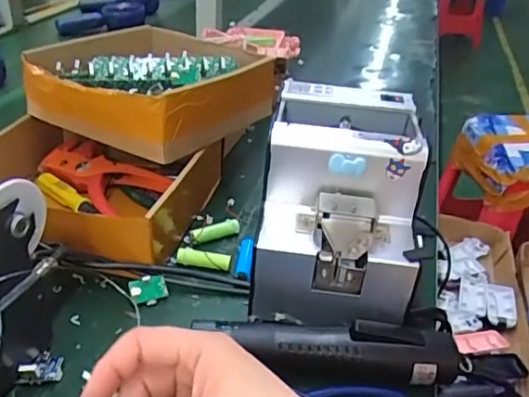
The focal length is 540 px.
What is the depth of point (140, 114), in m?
0.58
